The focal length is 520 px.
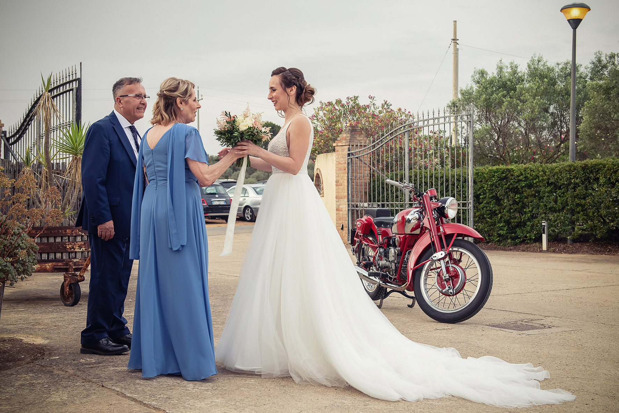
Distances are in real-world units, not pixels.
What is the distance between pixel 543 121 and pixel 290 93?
2284 centimetres

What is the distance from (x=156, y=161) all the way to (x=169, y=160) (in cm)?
12

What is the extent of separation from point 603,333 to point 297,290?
9.35 feet

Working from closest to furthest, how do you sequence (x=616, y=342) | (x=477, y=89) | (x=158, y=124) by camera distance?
1. (x=158, y=124)
2. (x=616, y=342)
3. (x=477, y=89)

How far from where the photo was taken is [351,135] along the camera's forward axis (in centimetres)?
1375

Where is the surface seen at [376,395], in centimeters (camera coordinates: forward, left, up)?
(300, -39, -109)

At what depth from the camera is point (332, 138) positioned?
25.9 meters

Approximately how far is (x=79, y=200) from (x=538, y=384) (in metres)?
7.92

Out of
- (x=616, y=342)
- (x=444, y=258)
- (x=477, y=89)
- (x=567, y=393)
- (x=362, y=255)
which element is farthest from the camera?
(x=477, y=89)

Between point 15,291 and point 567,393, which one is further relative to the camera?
point 15,291

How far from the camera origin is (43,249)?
594 centimetres

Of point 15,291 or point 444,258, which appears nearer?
point 444,258

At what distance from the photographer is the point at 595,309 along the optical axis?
5.57 meters

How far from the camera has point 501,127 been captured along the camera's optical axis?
71.8ft

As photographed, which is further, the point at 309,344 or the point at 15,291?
the point at 15,291

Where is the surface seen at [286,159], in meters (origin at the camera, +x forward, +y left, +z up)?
(3.82, 0.17, 0.35)

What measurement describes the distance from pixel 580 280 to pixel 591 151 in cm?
1762

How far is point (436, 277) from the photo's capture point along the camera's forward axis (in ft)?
17.1

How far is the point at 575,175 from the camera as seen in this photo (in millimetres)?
10984

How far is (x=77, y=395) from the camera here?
299 cm

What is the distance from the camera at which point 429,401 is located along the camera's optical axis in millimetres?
2961

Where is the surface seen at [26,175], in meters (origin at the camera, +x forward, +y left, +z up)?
(5.10, 2.79, 0.30)

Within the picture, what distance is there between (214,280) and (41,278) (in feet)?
9.16
